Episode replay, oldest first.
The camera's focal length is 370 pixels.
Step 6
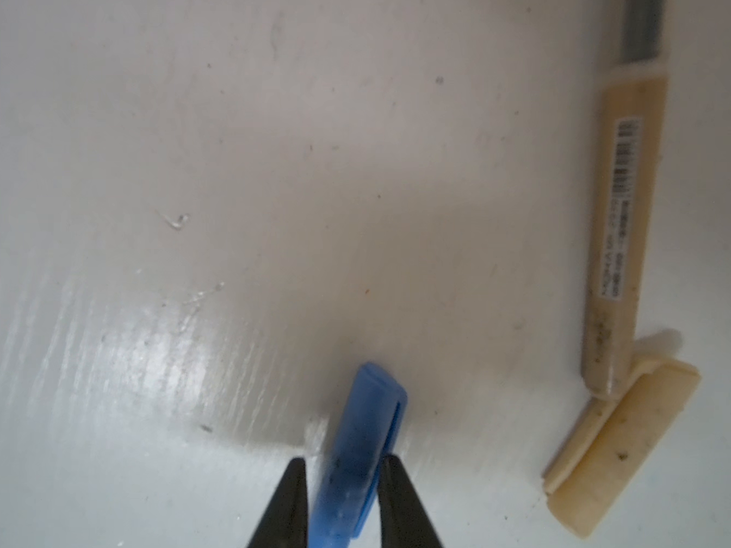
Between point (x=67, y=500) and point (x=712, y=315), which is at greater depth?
point (x=712, y=315)
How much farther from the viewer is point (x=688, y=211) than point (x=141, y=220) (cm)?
2.6
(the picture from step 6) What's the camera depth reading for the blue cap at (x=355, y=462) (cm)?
10.1
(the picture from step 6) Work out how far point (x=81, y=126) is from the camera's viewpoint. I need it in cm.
7.5
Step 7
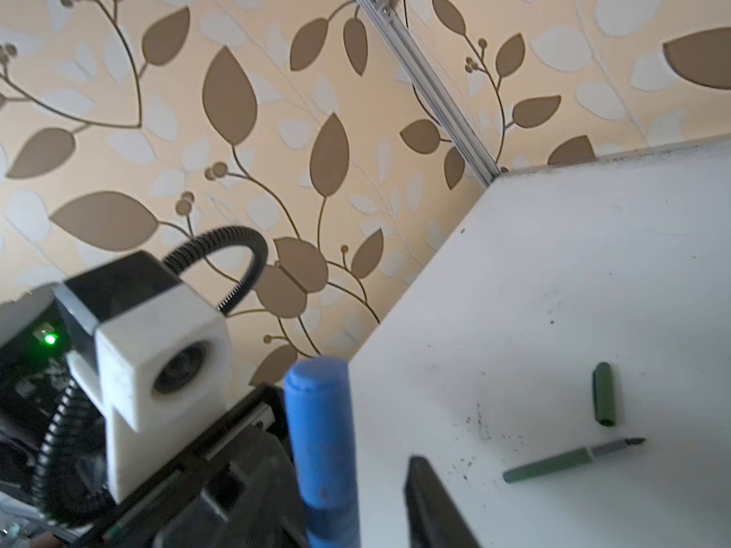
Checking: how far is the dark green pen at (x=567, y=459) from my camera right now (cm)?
33.7
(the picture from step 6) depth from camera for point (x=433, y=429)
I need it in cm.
11.3
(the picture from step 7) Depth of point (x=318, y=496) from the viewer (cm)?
8.4
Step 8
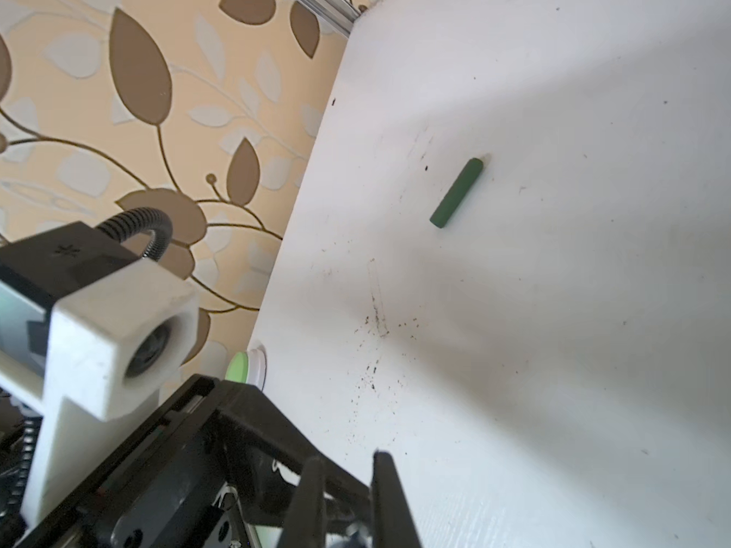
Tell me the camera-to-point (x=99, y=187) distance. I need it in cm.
53.5
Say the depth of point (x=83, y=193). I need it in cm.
52.5
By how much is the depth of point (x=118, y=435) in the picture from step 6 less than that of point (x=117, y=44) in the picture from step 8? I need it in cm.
42.8
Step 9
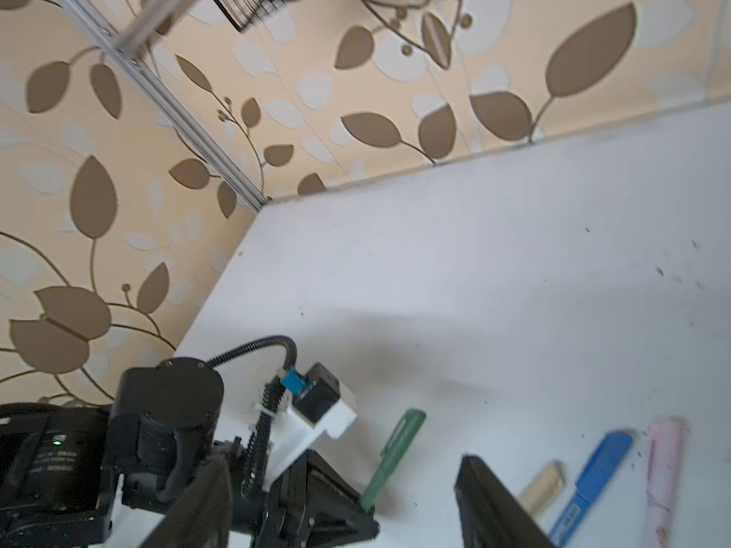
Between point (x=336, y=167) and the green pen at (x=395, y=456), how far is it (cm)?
59.5
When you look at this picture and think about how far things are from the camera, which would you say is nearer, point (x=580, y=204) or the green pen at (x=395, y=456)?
green pen at (x=395, y=456)
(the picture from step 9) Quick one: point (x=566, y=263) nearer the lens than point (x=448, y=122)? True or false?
true
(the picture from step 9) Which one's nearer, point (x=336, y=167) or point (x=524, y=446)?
point (x=524, y=446)
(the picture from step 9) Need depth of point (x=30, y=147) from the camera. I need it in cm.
61.8
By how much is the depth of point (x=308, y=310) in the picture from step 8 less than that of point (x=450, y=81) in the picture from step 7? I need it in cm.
28.7
